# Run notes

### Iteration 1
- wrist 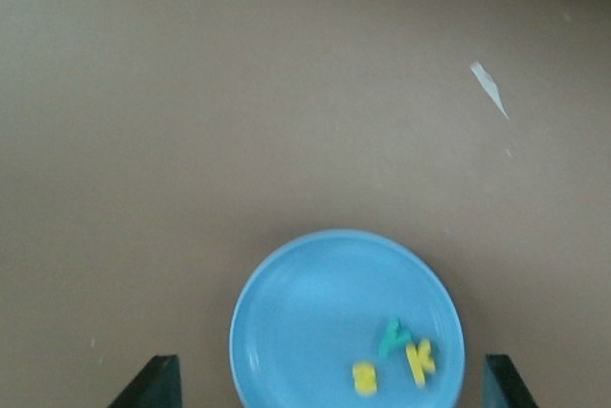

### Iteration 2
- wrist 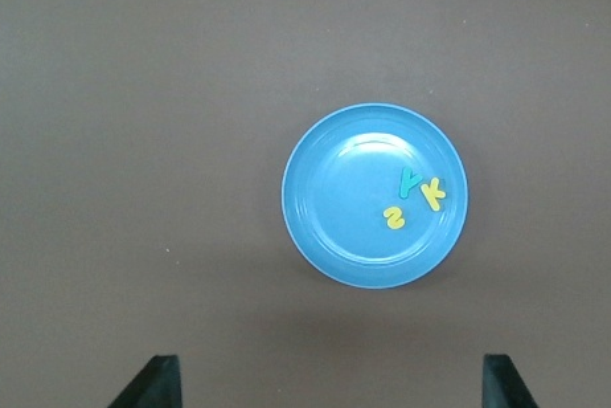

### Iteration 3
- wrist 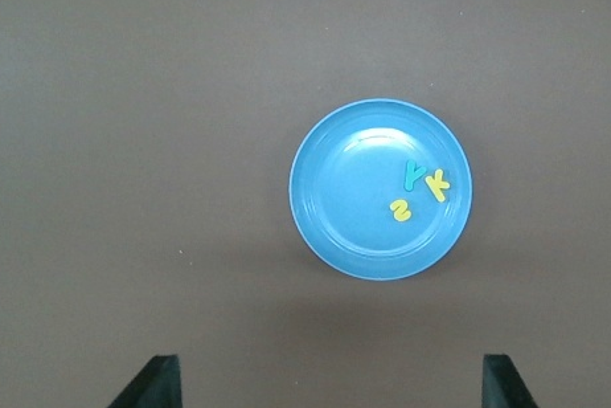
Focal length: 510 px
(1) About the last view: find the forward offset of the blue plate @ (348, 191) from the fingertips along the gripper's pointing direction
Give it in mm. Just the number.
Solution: 411
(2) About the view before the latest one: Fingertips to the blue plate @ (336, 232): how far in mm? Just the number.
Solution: 398
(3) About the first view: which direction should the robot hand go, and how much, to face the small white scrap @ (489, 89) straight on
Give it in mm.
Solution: right 118; up 108
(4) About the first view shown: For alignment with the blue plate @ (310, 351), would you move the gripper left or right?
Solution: left
